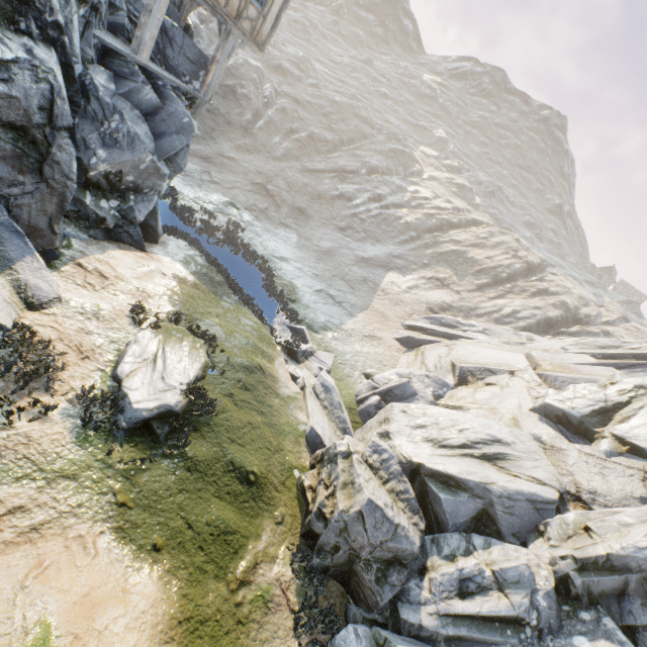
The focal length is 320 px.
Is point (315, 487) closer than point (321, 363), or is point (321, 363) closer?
point (315, 487)

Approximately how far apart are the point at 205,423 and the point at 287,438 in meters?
3.16

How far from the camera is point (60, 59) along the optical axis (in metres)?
7.61

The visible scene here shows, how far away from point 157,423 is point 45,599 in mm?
3493

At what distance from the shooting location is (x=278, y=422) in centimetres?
1109

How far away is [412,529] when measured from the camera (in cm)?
856

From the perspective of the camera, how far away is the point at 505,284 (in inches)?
1375

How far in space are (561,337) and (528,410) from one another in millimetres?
18227

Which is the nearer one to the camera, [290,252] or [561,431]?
[561,431]

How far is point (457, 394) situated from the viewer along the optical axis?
16547 millimetres

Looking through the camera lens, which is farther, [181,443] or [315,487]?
[315,487]

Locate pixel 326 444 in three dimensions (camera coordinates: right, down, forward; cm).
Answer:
(9, 428, 1147)

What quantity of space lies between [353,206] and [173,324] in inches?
1094

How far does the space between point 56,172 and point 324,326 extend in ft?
47.6

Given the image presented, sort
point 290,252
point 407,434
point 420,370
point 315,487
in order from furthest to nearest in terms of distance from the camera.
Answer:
1. point 290,252
2. point 420,370
3. point 407,434
4. point 315,487

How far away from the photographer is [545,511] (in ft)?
31.9

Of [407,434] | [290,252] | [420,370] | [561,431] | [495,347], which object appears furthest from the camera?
[290,252]

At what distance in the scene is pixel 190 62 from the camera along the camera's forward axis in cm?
1436

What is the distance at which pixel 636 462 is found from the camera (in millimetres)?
11000

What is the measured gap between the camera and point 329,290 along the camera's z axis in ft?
78.8

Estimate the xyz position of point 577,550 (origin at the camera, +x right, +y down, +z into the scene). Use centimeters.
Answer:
(633, 565, 805)

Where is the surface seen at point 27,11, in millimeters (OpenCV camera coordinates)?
(-6113, -6447, 6688)

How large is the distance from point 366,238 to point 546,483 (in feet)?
85.0
